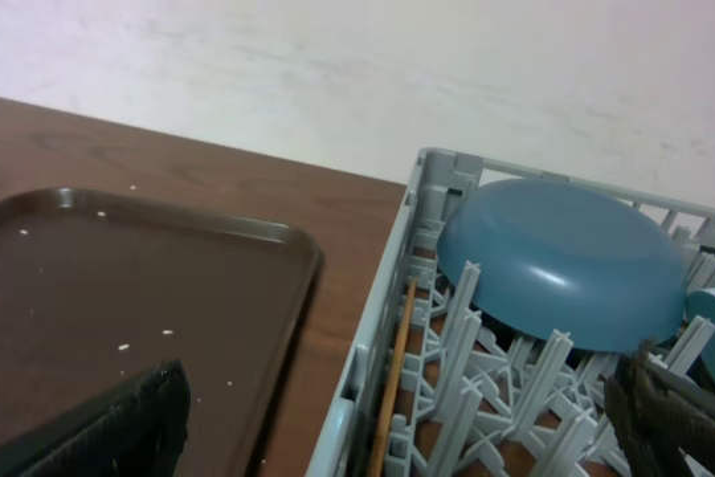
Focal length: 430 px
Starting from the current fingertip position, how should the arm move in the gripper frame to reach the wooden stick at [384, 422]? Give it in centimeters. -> Left by 0.4 centimetres / down by 13.7 centimetres / forward by 11.7 centimetres.
